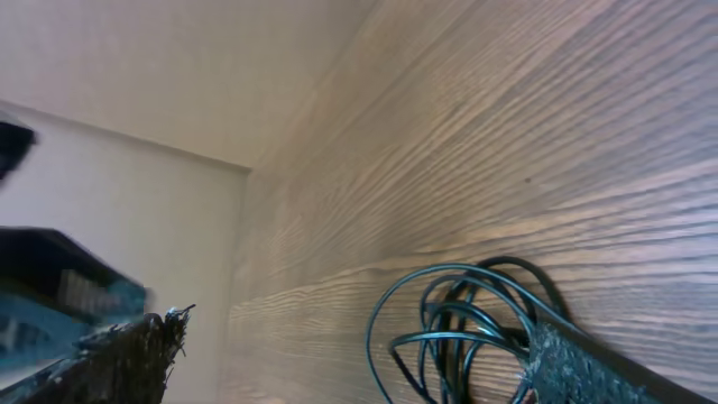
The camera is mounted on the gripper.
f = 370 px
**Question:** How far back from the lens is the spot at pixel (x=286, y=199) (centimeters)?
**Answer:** roughly 71.1 cm

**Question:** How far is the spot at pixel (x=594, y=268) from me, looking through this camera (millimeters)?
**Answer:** roughly 202 mm

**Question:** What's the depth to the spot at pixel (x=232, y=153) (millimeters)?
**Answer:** roughly 969 mm

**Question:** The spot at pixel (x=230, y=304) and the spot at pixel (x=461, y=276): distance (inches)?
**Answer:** roughly 31.7 in

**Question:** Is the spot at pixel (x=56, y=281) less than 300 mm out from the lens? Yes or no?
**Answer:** yes

